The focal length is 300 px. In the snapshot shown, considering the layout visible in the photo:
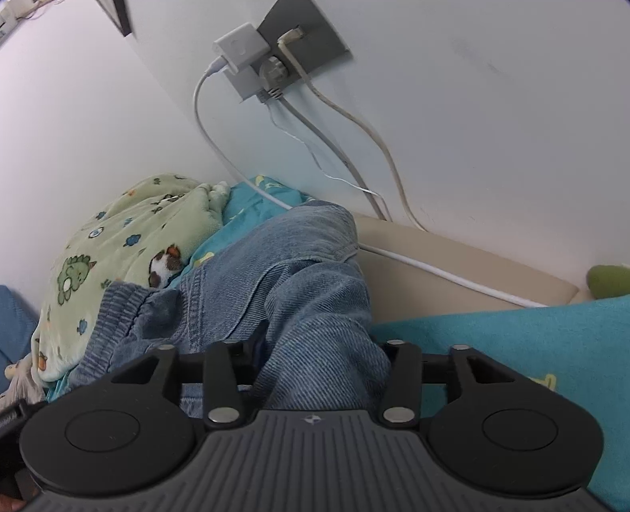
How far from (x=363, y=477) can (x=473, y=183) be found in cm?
23.2

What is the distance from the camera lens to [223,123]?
2.299 ft

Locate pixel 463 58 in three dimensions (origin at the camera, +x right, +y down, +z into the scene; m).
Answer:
(0.091, -0.120, 0.135)

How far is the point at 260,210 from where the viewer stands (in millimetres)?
575

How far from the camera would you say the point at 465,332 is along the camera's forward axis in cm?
15.5

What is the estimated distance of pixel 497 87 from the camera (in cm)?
13.2

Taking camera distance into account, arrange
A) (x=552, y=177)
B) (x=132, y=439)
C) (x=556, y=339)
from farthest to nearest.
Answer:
1. (x=552, y=177)
2. (x=556, y=339)
3. (x=132, y=439)

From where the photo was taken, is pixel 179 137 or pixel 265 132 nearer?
pixel 265 132

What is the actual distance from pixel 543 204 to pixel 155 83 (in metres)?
1.41

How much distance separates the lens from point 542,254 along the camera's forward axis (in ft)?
0.62

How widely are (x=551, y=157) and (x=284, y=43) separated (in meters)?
0.23

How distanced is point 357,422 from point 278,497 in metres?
0.03

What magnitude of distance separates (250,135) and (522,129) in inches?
22.25

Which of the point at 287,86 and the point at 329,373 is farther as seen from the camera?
the point at 287,86

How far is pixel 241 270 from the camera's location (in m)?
0.17

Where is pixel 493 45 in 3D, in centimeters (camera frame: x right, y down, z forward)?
(9.9, -11.7, 11.1)

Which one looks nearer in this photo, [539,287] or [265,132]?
[539,287]

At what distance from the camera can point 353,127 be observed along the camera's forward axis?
0.29 m

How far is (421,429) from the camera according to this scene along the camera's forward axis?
0.173 ft

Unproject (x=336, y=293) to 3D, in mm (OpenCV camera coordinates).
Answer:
(9, 15, 124)

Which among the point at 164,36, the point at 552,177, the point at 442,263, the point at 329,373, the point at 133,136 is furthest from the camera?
the point at 133,136

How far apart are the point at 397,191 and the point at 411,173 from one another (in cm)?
4.7

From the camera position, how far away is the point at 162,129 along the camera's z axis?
3.585ft
